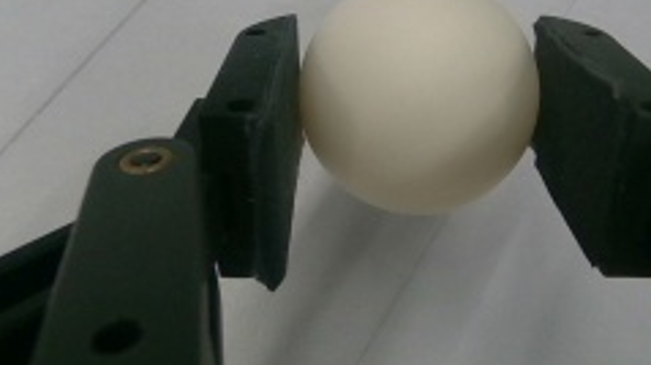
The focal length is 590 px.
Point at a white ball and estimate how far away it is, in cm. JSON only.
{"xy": [420, 77], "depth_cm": 9.3}
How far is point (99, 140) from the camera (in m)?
0.136
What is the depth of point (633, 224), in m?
0.086
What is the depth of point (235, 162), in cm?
8.1
